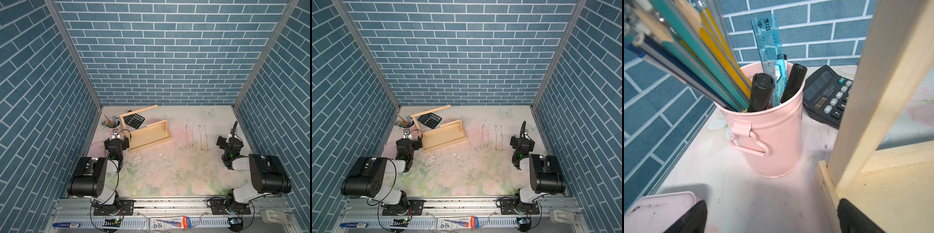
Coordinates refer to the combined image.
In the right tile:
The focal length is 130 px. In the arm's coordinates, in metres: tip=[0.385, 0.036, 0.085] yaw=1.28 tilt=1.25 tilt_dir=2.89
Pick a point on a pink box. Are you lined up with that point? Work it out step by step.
Pink box: at (654, 212)
Where the gripper would land if it went straight down: (780, 224)
Gap right in the picture ≈ -0.145 m
Gap up in the picture ≈ 0.010 m
Picture right, in the arm's axes = (cos(yaw), sin(yaw)) = (cos(1.28), sin(1.28)) = (0.287, 0.958)
Picture up, in the arm's axes = (-sin(yaw), cos(yaw)) = (-0.958, 0.287)
Move = gap right * picture right + gap up * picture up = -0.145 * (0.287, 0.958) + 0.010 * (-0.958, 0.287) = (-0.051, -0.136) m
New position = tip + move = (0.385, 0.036) + (-0.051, -0.136) = (0.334, -0.100) m
Length of the move = sqrt((-0.051)^2 + (-0.136)^2) = 0.145 m
Lined up (within 0.02 m)? 0.145 >= 0.02, so no
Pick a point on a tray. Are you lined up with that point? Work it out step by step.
Tray: at (895, 193)
Where the gripper would land if it went straight down: (780, 224)
Gap right in the picture ≈ 0.132 m
Gap up in the picture ≈ 0.023 m
Picture right, in the arm's axes = (cos(yaw), sin(yaw)) = (cos(1.28), sin(1.28)) = (0.287, 0.958)
Picture up, in the arm's axes = (-sin(yaw), cos(yaw)) = (-0.958, 0.287)
Move = gap right * picture right + gap up * picture up = 0.132 * (0.287, 0.958) + 0.023 * (-0.958, 0.287) = (0.016, 0.133) m
New position = tip + move = (0.385, 0.036) + (0.016, 0.133) = (0.401, 0.169) m
Length of the move = sqrt(0.016^2 + 0.133^2) = 0.134 m
Lined up (within 0.02 m)? 0.134 >= 0.02, so no
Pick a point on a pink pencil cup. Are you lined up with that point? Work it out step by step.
Pink pencil cup: at (771, 142)
Where the gripper would land if it went straight down: (780, 224)
Gap right in the picture ≈ -0.001 m
Gap up in the picture ≈ 0.049 m
Picture right, in the arm's axes = (cos(yaw), sin(yaw)) = (cos(1.28), sin(1.28)) = (0.287, 0.958)
Picture up, in the arm's axes = (-sin(yaw), cos(yaw)) = (-0.958, 0.287)
Move = gap right * picture right + gap up * picture up = -0.001 * (0.287, 0.958) + 0.049 * (-0.958, 0.287) = (-0.047, 0.013) m
New position = tip + move = (0.385, 0.036) + (-0.047, 0.013) = (0.338, 0.049) m
Length of the move = sqrt((-0.047)^2 + 0.013^2) = 0.049 m
Lined up (within 0.02 m)? 0.049 >= 0.02, so no
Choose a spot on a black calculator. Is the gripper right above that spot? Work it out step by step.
Black calculator: at (824, 94)
Where the gripper would land if it went straight down: (780, 224)
Gap right in the picture ≈ 0.091 m
Gap up in the picture ≈ 0.176 m
Picture right, in the arm's axes = (cos(yaw), sin(yaw)) = (cos(1.28), sin(1.28)) = (0.287, 0.958)
Picture up, in the arm's axes = (-sin(yaw), cos(yaw)) = (-0.958, 0.287)
Move = gap right * picture right + gap up * picture up = 0.091 * (0.287, 0.958) + 0.176 * (-0.958, 0.287) = (-0.142, 0.138) m
New position = tip + move = (0.385, 0.036) + (-0.142, 0.138) = (0.243, 0.174) m
Length of the move = sqrt((-0.142)^2 + 0.138^2) = 0.198 m
Lined up (within 0.02 m)? 0.198 >= 0.02, so no
